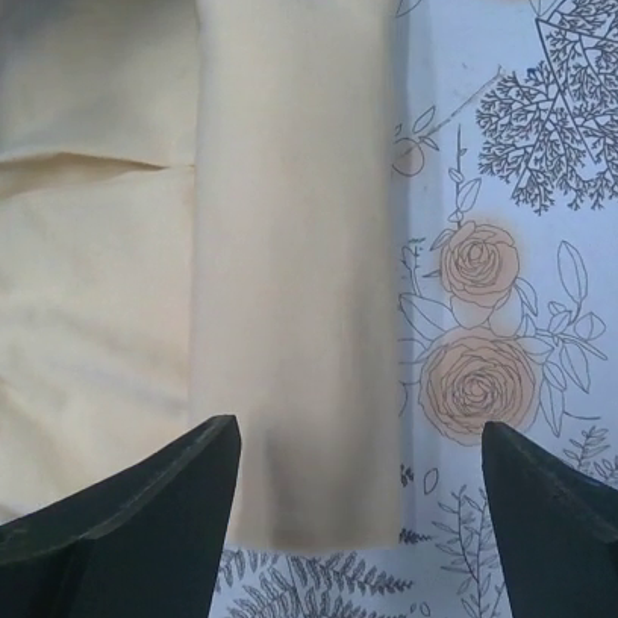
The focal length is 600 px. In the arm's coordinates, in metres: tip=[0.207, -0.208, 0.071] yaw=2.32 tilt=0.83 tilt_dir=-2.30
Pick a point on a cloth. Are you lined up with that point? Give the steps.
Cloth: at (47, 121)
Spot straight below the gripper: (368, 418)
Offset right in the image: about -0.112 m
Offset up in the image: about 0.096 m
Image right, in the arm's axes = (cos(yaw), sin(yaw)) = (cos(2.32), sin(2.32)) = (-0.681, 0.732)
Image up, in the arm's axes = (-sin(yaw), cos(yaw)) = (-0.732, -0.681)
Move = offset right * image right + offset up * image up = -0.112 * (-0.681, 0.732) + 0.096 * (-0.732, -0.681) = (0.006, -0.147) m
New position = tip + move = (0.207, -0.208) + (0.006, -0.147) = (0.213, -0.355) m
Distance to move = sqrt(0.006^2 + (-0.147)^2) = 0.147 m
Lined up (within 0.02 m)? 0.147 >= 0.02, so no
